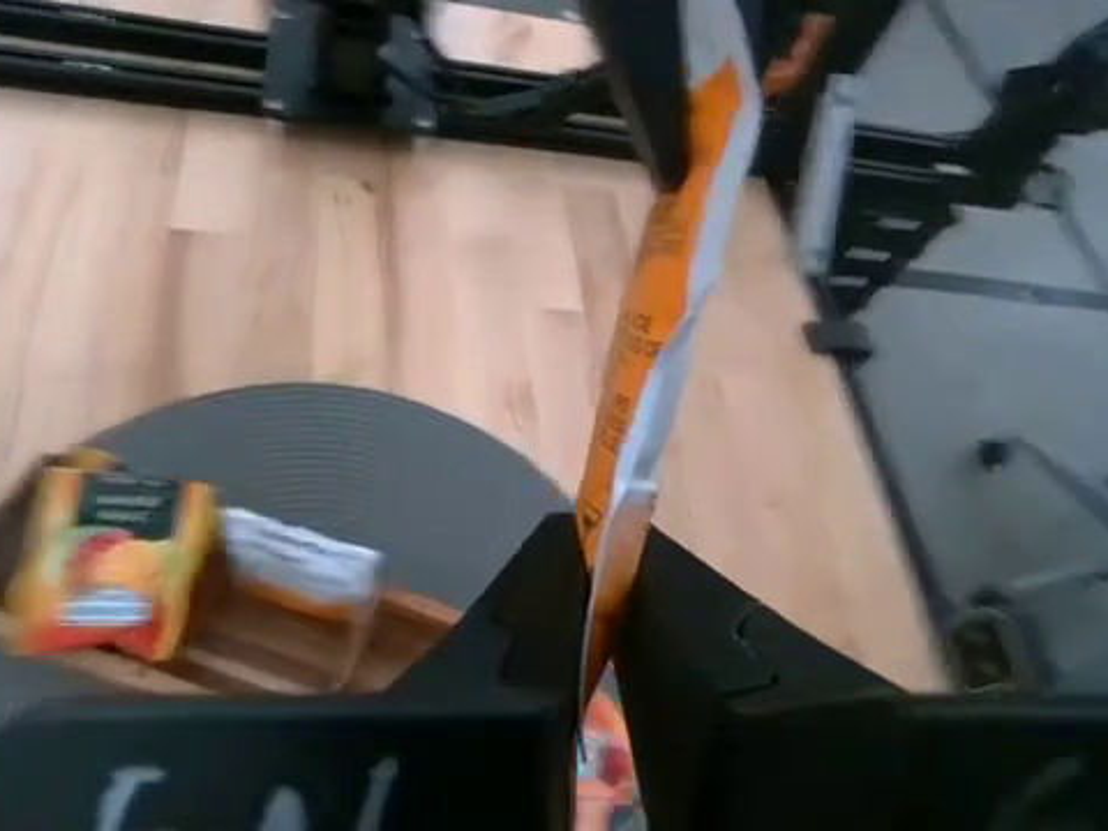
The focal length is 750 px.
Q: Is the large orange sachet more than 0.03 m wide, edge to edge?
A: Yes.
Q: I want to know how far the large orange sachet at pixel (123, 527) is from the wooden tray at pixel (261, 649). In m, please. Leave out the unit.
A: 0.089
